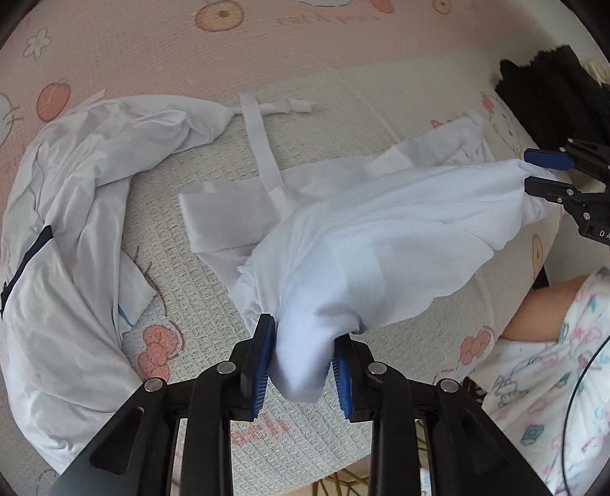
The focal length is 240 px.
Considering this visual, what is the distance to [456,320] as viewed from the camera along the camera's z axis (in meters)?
0.171

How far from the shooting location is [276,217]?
0.542 ft

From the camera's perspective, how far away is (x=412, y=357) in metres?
0.160

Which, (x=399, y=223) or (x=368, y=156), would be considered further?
(x=368, y=156)

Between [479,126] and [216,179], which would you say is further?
[479,126]

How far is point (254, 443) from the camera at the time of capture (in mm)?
133

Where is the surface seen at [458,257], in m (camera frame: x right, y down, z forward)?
(0.064, 0.003, 0.089)

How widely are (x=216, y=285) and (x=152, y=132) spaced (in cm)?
12.6

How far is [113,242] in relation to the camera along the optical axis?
5.50 inches

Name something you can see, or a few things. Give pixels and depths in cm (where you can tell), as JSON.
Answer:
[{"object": "trailing ties", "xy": [260, 145]}, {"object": "dark clothing", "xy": [542, 94]}, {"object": "white garment", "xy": [383, 232]}, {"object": "cream blanket", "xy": [336, 106], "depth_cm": 19.7}, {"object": "bed", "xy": [185, 66], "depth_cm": 18.4}]

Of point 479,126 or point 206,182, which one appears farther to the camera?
point 479,126

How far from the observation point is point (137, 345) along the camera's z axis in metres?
0.133

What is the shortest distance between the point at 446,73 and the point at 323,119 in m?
0.245

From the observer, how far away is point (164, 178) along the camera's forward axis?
0.530ft

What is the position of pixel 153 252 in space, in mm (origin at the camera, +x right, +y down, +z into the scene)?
(-107, 3, 150)

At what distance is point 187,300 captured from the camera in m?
0.147

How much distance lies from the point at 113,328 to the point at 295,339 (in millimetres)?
137

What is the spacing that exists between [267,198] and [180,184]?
0.223 ft
